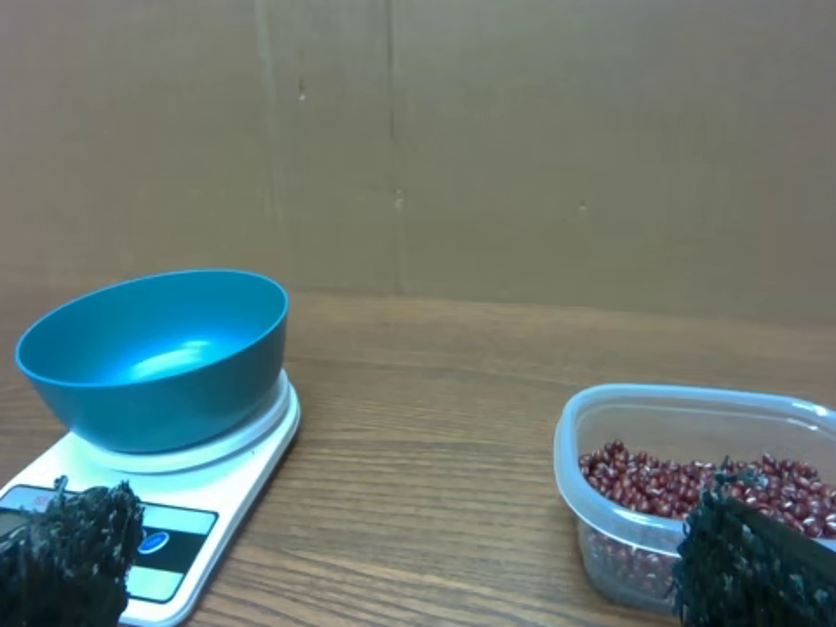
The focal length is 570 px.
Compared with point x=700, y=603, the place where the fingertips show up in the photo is higher.
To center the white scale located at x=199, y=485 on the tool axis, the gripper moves 13.3 cm left and 16.6 cm down.
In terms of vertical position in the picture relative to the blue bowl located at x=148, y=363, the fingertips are further down.
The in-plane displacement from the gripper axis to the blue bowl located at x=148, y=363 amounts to 20.9 cm left and 14.6 cm down.
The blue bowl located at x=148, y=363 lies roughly 39.7 cm from the fingertips.
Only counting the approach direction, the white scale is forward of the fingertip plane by 19.4 cm.
